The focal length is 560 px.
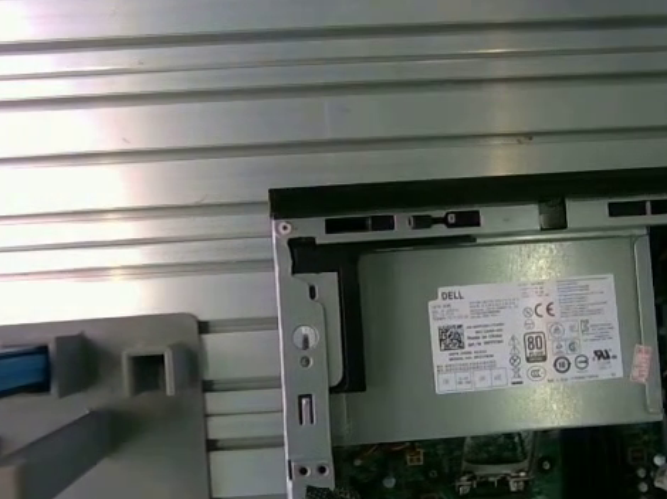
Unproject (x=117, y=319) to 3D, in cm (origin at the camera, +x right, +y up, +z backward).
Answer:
(-14.4, -4.7, -36.3)

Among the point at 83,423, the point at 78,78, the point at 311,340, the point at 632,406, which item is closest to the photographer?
the point at 311,340

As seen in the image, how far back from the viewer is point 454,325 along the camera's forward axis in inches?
8.88

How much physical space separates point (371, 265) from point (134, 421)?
0.735ft

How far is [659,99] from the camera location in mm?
414

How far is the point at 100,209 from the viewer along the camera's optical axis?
375 mm

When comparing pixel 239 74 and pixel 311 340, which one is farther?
pixel 239 74

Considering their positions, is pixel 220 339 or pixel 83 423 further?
pixel 220 339

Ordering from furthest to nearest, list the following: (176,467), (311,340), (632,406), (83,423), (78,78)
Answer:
(78,78) > (176,467) > (83,423) > (632,406) > (311,340)

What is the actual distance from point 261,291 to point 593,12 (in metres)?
0.306

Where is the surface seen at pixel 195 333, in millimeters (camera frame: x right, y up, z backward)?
(-92, -56, -367)

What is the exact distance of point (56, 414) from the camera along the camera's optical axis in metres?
0.351

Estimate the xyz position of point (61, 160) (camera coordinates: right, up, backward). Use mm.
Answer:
(-186, 61, -377)

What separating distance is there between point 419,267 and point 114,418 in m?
0.244

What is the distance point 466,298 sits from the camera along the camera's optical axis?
22.7 cm

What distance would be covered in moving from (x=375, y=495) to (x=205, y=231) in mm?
206

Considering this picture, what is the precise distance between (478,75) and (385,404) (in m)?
0.272

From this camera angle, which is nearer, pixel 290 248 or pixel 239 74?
pixel 290 248

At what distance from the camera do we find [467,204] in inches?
8.70

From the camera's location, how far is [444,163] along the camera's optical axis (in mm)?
397

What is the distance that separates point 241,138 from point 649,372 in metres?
0.278

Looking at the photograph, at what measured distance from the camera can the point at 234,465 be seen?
0.363m

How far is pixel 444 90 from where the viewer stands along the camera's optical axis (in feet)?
1.319
